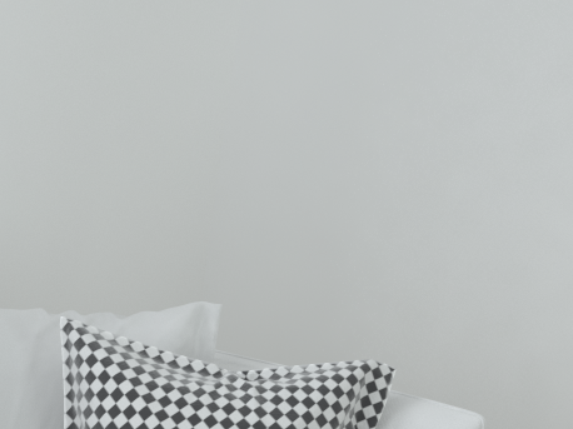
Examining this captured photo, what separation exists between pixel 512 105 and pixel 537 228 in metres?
0.25

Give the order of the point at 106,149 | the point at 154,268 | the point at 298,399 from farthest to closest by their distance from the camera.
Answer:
the point at 154,268 → the point at 106,149 → the point at 298,399

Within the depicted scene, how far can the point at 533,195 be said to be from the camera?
2.16m

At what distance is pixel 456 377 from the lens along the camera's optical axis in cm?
223

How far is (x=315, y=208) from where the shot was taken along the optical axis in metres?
2.46

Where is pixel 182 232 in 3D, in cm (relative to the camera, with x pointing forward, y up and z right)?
(255, -4, -23)

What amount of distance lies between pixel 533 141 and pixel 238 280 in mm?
782

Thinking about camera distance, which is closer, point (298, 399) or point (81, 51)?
point (298, 399)

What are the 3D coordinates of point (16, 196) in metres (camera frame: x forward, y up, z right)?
(2.16, 0.03, -0.51)

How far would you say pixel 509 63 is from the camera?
7.24 ft

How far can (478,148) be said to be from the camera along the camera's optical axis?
2.23 m

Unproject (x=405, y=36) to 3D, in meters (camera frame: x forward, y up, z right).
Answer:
(2.35, 0.38, 0.26)

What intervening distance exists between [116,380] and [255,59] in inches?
50.7

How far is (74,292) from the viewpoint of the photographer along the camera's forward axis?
91.0 inches

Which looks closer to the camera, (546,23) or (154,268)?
(546,23)

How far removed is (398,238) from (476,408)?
1.28ft

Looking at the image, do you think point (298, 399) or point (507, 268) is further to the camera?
point (507, 268)

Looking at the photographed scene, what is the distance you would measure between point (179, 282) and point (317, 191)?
1.26ft

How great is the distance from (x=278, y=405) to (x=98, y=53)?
1.07 meters

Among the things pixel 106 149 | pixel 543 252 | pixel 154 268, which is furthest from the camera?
pixel 154 268

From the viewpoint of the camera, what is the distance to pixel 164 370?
148cm

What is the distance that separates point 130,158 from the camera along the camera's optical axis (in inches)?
94.2

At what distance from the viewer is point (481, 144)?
2.23m
